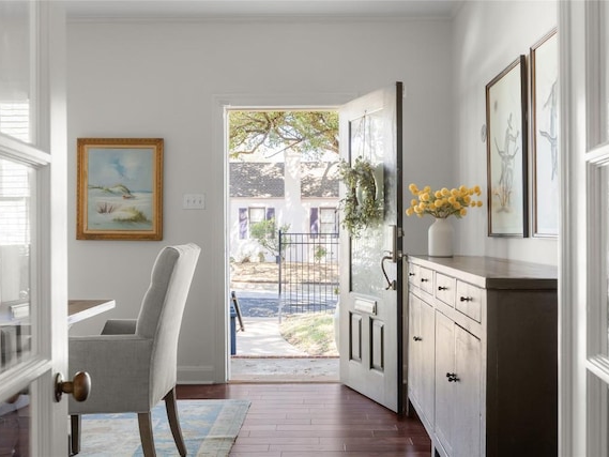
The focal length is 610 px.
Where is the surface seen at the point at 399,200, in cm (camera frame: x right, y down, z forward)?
(56, -16, 356)

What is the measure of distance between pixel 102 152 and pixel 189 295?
1240 mm

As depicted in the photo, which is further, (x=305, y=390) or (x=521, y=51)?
(x=305, y=390)

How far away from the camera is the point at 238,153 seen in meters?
8.67

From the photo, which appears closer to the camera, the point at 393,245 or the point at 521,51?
the point at 521,51

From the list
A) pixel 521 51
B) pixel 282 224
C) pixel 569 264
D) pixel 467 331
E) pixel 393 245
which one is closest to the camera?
pixel 569 264

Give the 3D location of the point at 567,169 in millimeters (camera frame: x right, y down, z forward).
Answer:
(465, -104, 1073)

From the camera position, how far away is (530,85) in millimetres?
2840

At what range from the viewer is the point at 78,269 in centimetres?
456

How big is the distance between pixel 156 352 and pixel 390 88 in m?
2.09

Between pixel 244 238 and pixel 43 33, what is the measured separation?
12.6 metres

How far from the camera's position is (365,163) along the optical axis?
398cm

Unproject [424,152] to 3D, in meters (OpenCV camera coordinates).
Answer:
(0.87, -0.55, 4.43)

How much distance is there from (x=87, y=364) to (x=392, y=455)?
5.04ft

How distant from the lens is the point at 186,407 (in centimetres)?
388

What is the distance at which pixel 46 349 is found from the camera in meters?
1.01

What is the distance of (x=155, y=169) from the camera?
14.7 feet

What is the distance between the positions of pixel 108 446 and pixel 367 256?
1.95 m

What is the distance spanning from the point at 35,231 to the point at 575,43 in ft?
3.07

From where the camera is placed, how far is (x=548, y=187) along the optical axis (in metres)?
2.64

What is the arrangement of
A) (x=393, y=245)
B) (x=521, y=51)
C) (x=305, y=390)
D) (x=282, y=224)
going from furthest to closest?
(x=282, y=224), (x=305, y=390), (x=393, y=245), (x=521, y=51)

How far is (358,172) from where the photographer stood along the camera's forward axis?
3973 mm

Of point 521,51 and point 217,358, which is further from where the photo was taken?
point 217,358
